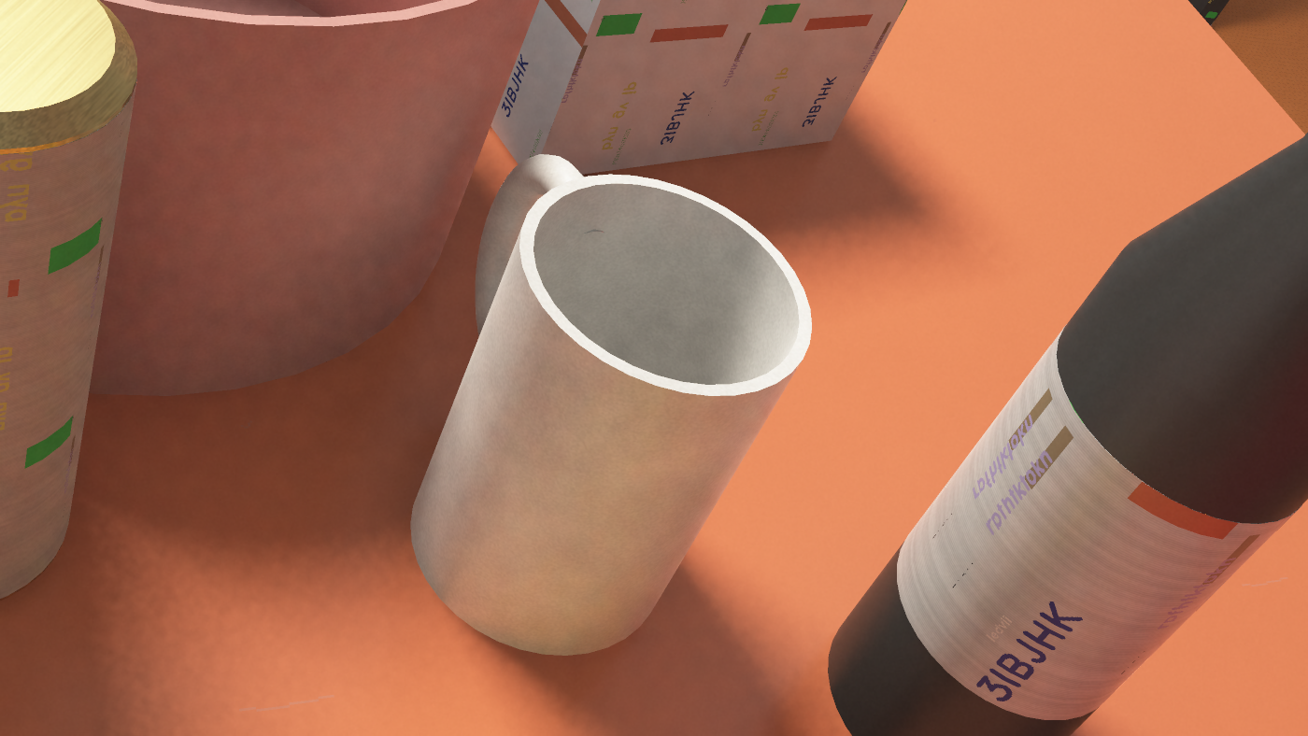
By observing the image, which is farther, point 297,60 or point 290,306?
point 290,306

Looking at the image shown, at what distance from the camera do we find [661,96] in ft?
1.629

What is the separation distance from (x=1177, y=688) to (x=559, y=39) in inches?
10.18

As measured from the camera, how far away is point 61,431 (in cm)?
30.4

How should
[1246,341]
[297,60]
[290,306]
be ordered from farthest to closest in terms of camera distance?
[290,306], [297,60], [1246,341]

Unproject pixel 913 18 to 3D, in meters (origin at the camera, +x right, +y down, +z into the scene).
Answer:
(0.109, -0.148, 0.661)

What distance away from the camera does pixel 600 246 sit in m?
0.363

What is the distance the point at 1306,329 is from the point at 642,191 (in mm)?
143

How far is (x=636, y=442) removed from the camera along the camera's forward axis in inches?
12.61

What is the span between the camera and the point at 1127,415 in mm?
305

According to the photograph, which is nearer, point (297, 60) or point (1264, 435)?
point (1264, 435)

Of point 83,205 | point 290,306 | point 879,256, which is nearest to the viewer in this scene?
point 83,205

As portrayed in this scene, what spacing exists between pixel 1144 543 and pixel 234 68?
0.679 feet

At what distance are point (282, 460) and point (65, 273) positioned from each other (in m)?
0.122

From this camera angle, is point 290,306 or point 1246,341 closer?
point 1246,341

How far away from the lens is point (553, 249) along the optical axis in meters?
0.355

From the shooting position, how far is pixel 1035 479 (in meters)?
0.327

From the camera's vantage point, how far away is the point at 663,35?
475 mm

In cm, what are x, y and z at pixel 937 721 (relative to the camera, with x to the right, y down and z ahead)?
(6.6, 8.3, 36.7)

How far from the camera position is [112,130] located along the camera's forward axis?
0.845 feet

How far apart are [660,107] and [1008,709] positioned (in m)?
0.230

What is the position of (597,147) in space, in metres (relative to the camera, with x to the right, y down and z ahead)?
(-0.018, -0.070, 0.499)

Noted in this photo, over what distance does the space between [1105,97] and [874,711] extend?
14.99 inches
